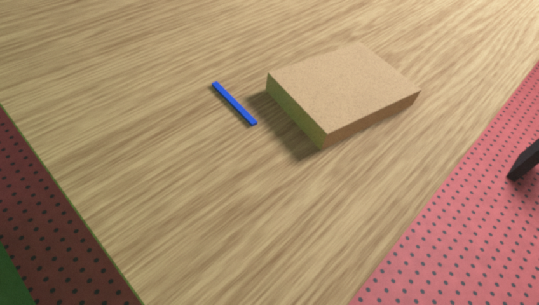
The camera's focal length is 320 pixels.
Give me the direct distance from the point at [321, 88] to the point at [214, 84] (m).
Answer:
0.170
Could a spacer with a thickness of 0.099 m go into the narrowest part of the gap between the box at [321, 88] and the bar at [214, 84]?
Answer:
no
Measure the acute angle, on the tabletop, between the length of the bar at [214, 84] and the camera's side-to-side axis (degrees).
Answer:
51
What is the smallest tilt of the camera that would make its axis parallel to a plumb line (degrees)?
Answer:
39
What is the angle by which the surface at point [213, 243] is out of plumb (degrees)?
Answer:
90
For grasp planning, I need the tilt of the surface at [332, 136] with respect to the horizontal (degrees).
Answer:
90
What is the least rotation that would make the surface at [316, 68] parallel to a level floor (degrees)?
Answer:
0
